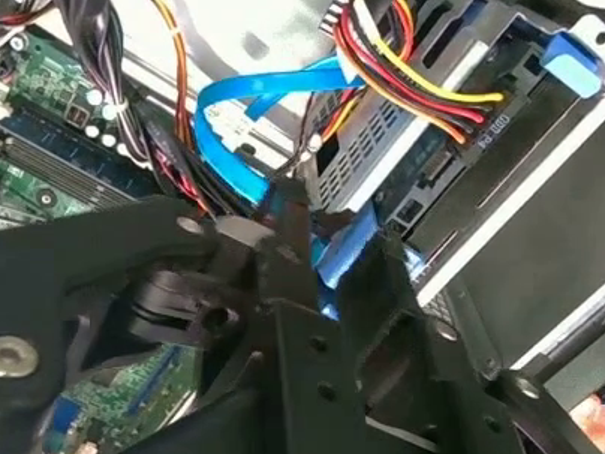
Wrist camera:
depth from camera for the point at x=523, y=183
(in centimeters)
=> Looks like 18.6 centimeters.
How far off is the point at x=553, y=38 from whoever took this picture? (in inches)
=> 6.5 inches, roughly.
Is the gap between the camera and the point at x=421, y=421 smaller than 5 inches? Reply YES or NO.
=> YES
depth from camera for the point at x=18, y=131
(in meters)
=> Maybe 0.288 meters.
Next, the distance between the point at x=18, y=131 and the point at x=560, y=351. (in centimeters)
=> About 25.7 centimeters apart.
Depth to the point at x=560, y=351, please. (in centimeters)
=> That's 19.9 centimeters.
